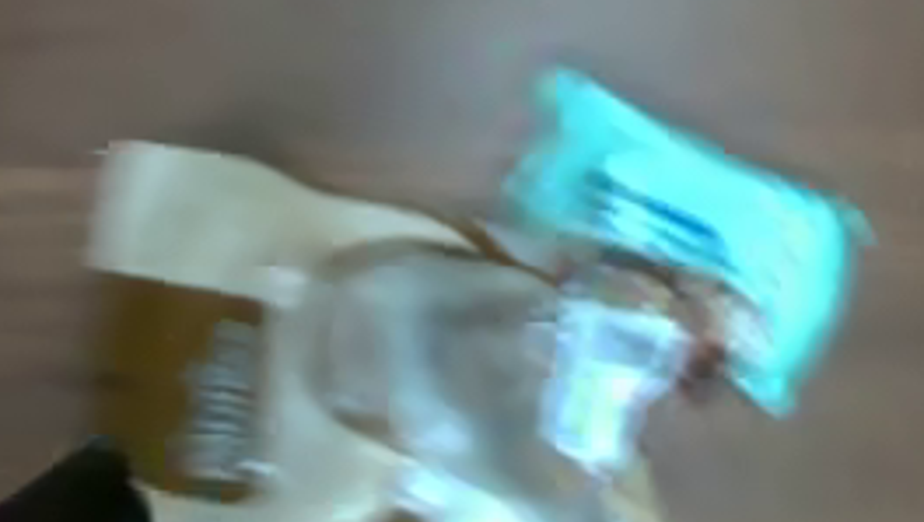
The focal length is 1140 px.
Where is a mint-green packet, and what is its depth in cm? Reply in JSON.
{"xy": [621, 183], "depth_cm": 40.2}
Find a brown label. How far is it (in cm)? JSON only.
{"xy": [180, 338], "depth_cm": 39.2}
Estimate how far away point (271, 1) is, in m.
0.404
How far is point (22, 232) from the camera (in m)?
0.388
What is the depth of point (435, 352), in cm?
40.7
